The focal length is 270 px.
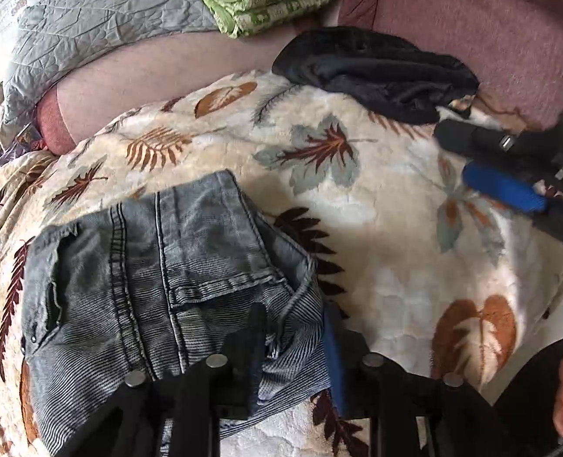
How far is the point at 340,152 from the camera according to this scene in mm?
311

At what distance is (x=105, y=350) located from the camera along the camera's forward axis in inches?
4.54

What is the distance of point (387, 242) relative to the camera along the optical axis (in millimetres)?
218

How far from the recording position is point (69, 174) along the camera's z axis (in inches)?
15.10

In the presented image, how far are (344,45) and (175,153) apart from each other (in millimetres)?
423

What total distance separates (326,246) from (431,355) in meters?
0.124

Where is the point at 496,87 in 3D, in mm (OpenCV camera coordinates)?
(464, -320, 380)

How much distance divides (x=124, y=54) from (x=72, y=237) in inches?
21.17

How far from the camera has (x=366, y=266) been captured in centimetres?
20.7

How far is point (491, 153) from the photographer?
84 millimetres

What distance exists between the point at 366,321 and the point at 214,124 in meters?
0.359

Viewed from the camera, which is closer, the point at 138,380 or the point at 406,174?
the point at 138,380

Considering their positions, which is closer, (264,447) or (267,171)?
(264,447)

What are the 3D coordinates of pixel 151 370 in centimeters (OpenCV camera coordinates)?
(-6.8, 7.2, 11.2)

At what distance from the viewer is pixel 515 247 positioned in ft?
0.647

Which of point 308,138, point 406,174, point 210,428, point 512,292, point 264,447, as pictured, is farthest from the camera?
point 308,138

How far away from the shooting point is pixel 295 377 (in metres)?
0.124

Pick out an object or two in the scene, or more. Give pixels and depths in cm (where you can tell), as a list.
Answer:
- grey denim pants (153,287): 15.3 cm
- pink upholstered surround (489,38)
- black garment (376,73): 39.4 cm
- leaf-patterned blanket (380,248): 21.6 cm
